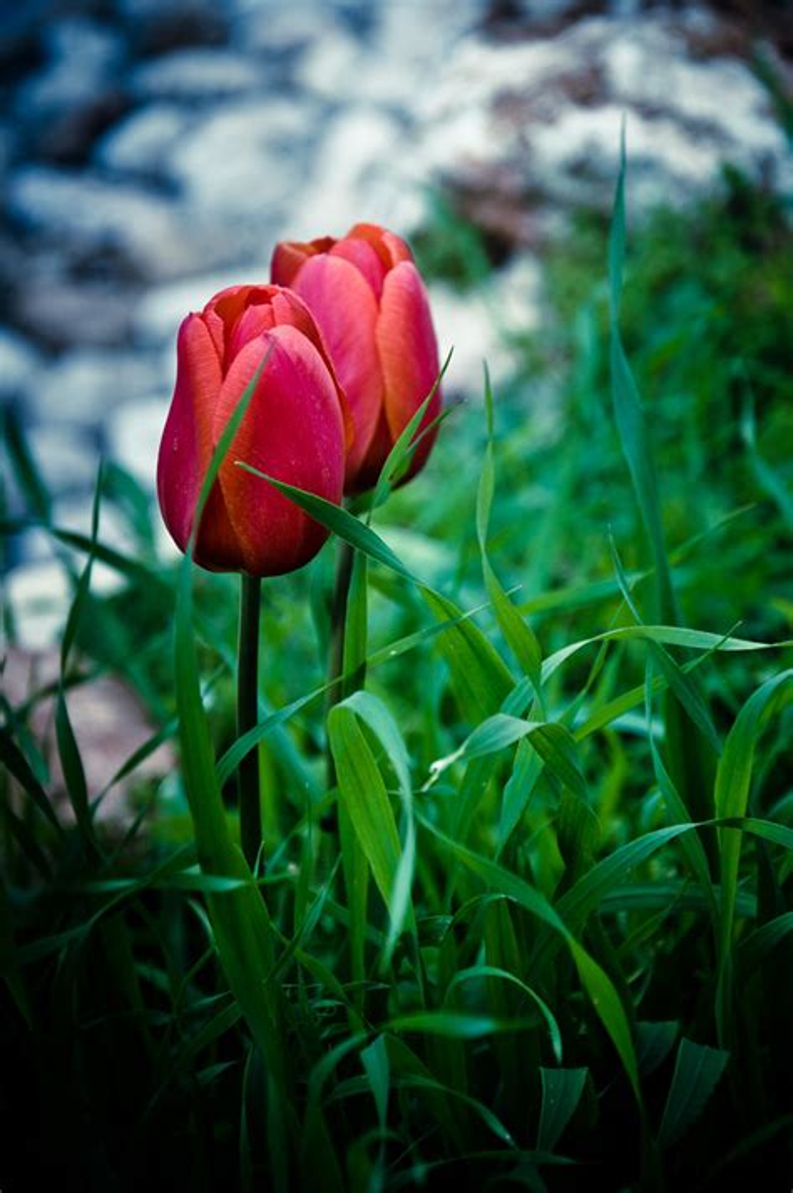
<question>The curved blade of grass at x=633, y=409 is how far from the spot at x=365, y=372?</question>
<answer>about 0.07 m</answer>
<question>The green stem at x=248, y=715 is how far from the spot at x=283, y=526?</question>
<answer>about 0.05 m</answer>
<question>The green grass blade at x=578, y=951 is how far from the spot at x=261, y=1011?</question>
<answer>about 0.07 m</answer>
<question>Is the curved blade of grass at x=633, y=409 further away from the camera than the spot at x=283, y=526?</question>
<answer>yes</answer>
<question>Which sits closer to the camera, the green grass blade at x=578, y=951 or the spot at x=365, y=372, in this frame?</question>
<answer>the green grass blade at x=578, y=951</answer>
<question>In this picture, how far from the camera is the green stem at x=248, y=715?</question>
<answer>about 0.38 m</answer>
